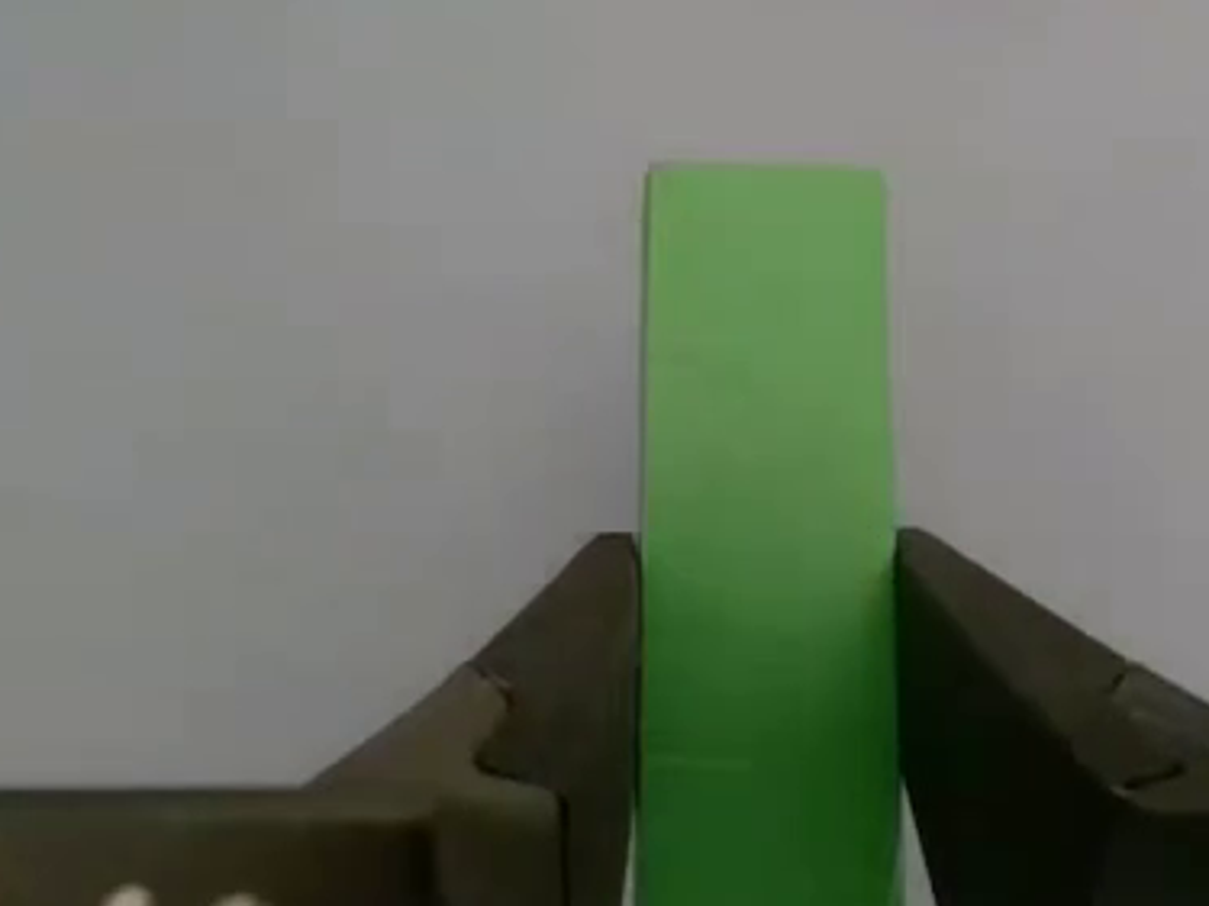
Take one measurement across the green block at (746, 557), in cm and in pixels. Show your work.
Physical size ≈ 2.2 cm
Edges: (643, 557), (891, 557)
Apparent size = 891 - 643 = 248 px
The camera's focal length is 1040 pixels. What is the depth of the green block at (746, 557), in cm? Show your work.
Depth = focal length · physical size / apparent size = 1040 · 2.2 / 248 = 9.2 cm
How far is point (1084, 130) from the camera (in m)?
0.16
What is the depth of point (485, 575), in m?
0.14
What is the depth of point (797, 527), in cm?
9.2
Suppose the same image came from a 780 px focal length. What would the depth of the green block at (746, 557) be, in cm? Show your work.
Depth = focal length · physical size / apparent size = 780 · 2.2 / 248 = 6.9 cm
